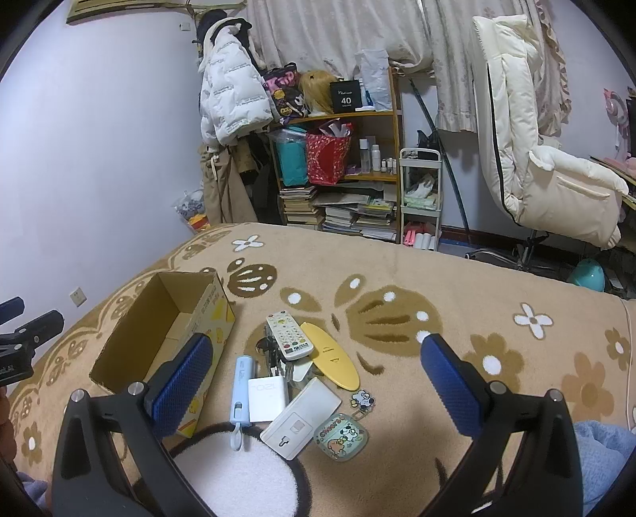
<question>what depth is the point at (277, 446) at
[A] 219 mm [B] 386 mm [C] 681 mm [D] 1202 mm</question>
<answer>A</answer>
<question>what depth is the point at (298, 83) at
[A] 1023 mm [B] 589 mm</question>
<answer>A</answer>
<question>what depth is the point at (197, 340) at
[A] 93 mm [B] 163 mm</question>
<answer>A</answer>
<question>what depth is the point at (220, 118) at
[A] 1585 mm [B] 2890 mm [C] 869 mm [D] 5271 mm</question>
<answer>C</answer>
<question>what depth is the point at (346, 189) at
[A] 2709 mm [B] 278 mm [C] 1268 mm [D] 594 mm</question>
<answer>C</answer>
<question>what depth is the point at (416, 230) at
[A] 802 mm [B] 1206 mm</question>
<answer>B</answer>
